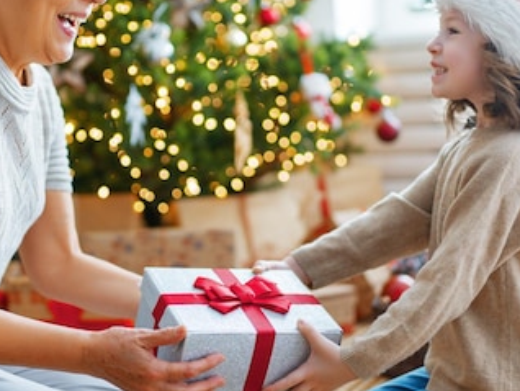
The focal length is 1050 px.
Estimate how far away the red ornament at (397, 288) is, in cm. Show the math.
Endpoints: (408, 275), (384, 299)
Real size ≈ 8.7 cm
Size in the image = √((408 − 384)² + (299 − 275)²) = 34 px
Depth = focal length × real size / size in the image = 1050 × 8.7 / 34 = 268.7 cm
